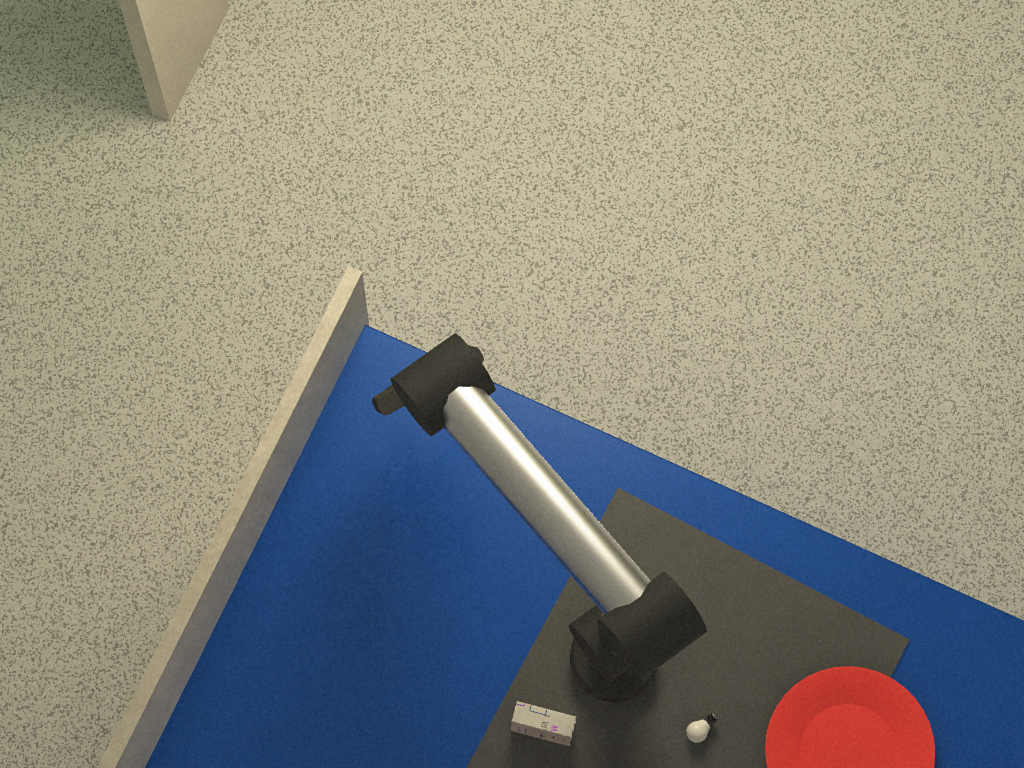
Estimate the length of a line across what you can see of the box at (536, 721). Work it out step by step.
Physical span ≈ 7.8 cm
Opposite edges: (513, 715), (572, 731)
Apparent span = √((572 − 513)² + (731 − 715)²) = 61 px
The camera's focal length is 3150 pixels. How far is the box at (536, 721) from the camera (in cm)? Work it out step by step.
Depth = focal length × physical span / apparent span = 3150 × 7.8 / 61 = 402.8 cm
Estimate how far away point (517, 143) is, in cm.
501.3
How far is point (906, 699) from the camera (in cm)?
411.0
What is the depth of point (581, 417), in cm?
489.5
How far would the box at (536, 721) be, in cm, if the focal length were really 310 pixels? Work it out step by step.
Depth = focal length × physical span / apparent span = 310 × 7.8 / 61 = 39.6 cm
